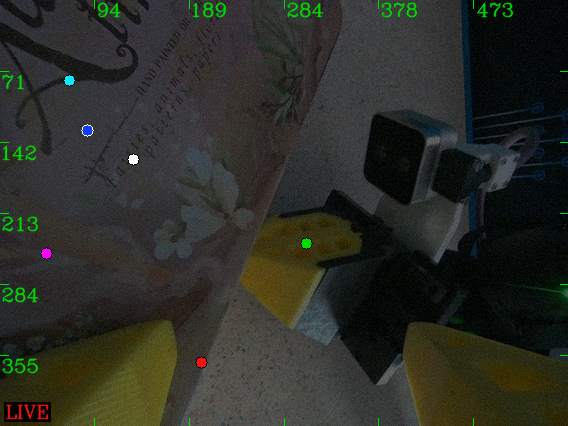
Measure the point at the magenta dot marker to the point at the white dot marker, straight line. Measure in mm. 30
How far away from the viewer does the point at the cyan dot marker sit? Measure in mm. 79
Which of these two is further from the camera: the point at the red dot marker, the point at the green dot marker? point at the green dot marker
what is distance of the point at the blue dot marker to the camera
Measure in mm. 82
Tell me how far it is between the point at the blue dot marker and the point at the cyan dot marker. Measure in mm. 11
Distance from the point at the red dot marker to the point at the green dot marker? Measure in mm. 77
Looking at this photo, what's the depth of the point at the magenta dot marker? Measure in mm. 76
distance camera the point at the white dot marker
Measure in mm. 90
